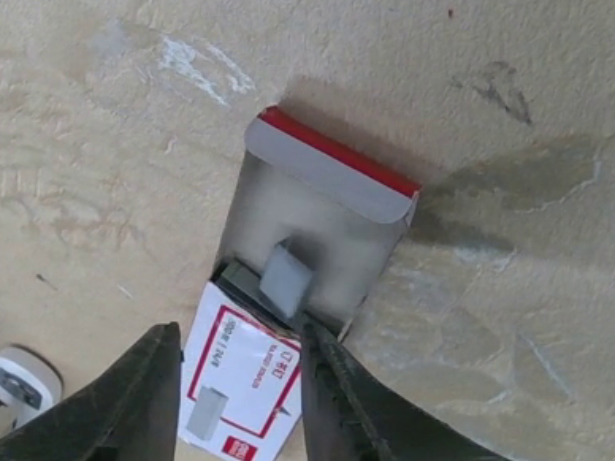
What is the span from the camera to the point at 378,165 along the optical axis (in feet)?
0.50

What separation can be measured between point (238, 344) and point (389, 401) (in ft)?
0.30

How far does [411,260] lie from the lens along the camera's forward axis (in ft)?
0.55

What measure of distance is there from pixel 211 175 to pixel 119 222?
3.9 cm

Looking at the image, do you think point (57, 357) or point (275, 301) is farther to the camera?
point (57, 357)

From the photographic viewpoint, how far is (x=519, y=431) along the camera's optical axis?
18.3cm

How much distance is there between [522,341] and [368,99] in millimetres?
69

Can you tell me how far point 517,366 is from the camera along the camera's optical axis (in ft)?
0.56

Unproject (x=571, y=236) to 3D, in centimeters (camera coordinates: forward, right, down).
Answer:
(14.9, 5.5, 0.1)

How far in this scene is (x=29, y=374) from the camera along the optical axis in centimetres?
24.4

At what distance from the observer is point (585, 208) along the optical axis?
144mm

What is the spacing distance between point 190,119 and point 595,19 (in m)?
0.09

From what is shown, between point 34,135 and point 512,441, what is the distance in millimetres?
156

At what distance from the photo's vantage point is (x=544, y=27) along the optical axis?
129 millimetres

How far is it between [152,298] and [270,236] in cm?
5.4

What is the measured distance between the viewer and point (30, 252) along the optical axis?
21.9 cm

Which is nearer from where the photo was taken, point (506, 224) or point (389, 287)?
point (506, 224)

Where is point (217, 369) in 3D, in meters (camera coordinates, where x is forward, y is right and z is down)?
(0.195, -0.026, 0.040)

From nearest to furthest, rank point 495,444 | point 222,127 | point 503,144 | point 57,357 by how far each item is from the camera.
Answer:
point 503,144, point 222,127, point 495,444, point 57,357

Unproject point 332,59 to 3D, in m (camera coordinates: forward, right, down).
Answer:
(0.147, 0.005, -0.036)

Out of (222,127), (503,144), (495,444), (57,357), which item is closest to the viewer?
(503,144)

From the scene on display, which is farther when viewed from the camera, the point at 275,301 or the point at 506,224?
the point at 275,301

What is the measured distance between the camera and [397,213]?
0.462 ft
